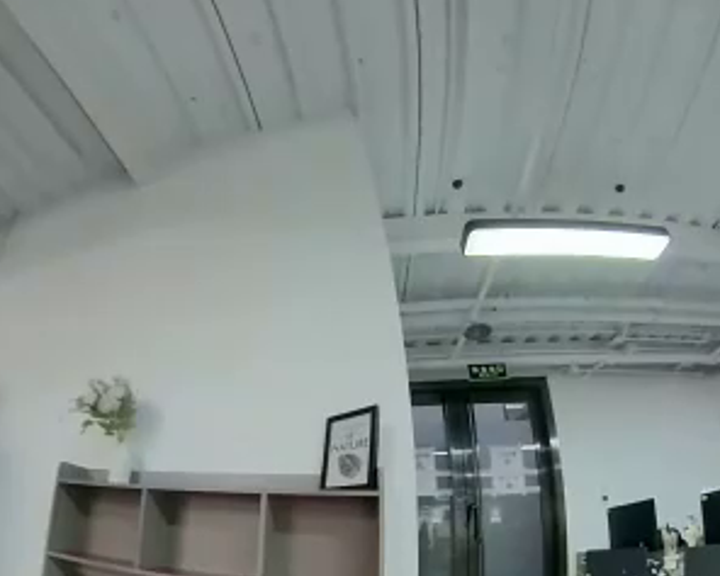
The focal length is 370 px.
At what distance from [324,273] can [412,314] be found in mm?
1813

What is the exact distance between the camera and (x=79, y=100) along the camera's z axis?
126.3 centimetres

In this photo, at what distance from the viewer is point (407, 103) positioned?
1.911m

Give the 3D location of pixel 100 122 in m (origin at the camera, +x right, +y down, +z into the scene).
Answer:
(-1.028, -0.813, 1.371)

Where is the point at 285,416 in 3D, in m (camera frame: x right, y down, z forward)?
(-0.192, 0.352, 0.975)

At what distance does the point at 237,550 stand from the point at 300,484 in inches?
9.72

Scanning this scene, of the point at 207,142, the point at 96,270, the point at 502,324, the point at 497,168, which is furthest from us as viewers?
the point at 502,324

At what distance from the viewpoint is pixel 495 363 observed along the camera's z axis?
10.982 ft

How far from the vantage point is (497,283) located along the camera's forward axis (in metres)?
3.059

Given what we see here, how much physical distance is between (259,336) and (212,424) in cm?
31.5

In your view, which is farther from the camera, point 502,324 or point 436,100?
point 502,324

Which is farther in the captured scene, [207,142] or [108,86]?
[207,142]

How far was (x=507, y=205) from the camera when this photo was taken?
2502mm

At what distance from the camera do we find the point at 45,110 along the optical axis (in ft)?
4.630

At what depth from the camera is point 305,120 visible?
184.7 centimetres

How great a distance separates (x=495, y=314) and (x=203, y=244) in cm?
244.4

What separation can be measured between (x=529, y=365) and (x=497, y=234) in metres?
2.256

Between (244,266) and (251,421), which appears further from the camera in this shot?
(244,266)

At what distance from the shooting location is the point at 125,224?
4.946 feet

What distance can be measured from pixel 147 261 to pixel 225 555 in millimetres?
1166

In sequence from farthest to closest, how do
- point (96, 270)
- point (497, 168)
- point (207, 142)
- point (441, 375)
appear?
point (441, 375), point (497, 168), point (207, 142), point (96, 270)

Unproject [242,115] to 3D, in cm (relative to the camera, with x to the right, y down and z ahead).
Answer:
(-50.8, -86.8, 177.9)

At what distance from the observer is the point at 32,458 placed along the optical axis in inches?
33.10
